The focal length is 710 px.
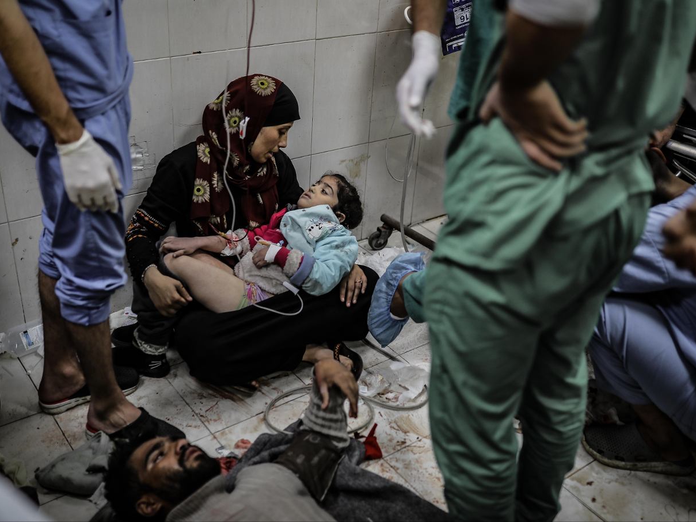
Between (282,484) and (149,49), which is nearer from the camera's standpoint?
(282,484)

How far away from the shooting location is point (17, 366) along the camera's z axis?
2.06m

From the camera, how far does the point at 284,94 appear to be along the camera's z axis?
2.07m

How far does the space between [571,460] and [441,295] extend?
0.50m

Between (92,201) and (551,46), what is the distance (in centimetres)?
98

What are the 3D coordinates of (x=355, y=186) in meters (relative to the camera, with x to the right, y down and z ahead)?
(0.03, -0.28, 2.66)

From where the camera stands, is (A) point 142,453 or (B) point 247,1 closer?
(A) point 142,453

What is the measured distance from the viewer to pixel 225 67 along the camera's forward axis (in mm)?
2175

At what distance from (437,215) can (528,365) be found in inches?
81.6

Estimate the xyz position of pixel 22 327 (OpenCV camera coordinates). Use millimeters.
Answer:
(-980, 199, 2168)

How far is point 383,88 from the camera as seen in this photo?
258 cm

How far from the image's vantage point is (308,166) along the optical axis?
2528mm

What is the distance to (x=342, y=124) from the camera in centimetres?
254

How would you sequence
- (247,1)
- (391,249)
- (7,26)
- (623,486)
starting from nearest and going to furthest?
(7,26) < (623,486) < (247,1) < (391,249)

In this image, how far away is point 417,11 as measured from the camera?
1171mm

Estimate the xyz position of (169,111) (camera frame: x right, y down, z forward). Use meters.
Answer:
(-0.53, -0.44, 2.12)

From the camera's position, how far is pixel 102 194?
1412 millimetres

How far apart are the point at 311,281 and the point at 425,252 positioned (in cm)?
90

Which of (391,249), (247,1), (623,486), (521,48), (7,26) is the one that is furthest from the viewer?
(391,249)

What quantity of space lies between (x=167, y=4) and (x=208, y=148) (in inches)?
15.9

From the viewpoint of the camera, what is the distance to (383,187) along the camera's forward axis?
111 inches

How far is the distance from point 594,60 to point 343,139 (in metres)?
1.74
